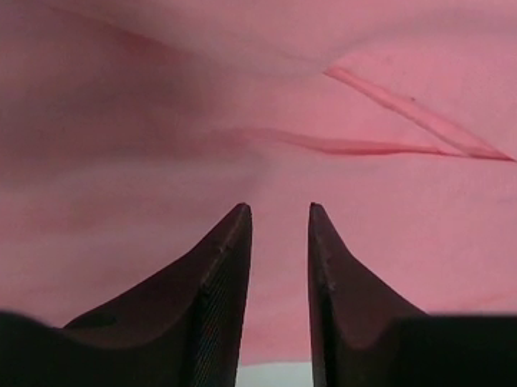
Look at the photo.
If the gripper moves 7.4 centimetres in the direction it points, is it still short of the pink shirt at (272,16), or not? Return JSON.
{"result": false}

